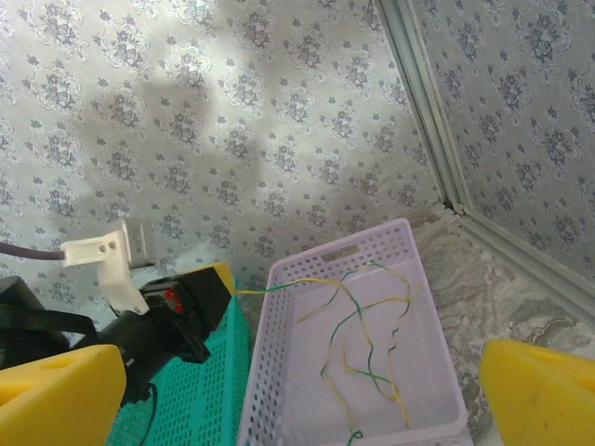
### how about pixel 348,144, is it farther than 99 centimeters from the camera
Nope

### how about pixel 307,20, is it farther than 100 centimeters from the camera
Nope

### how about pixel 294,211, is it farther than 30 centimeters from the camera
Yep

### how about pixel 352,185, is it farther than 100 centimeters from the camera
Nope

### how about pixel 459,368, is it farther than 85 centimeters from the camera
Nope

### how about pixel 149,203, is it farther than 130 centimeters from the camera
Nope

